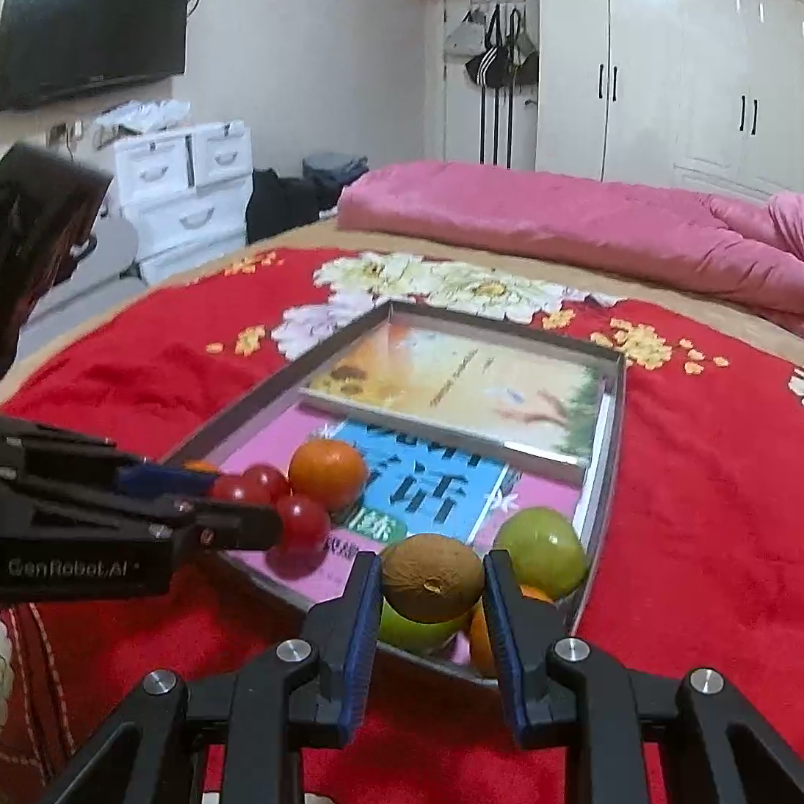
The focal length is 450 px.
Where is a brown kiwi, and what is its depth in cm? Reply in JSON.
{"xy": [433, 577], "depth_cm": 10.9}
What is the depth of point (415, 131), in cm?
274.3
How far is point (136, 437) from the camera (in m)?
0.290
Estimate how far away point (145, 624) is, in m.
0.176
